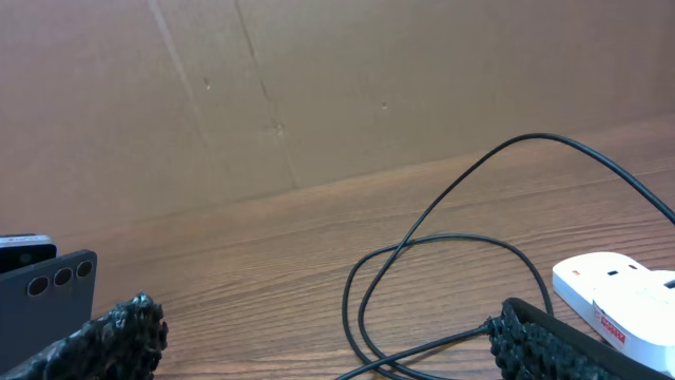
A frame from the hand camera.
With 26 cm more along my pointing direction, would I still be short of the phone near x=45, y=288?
No.
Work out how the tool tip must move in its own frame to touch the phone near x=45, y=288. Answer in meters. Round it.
Left: 0.21 m, then down: 0.09 m, then forward: 0.12 m.
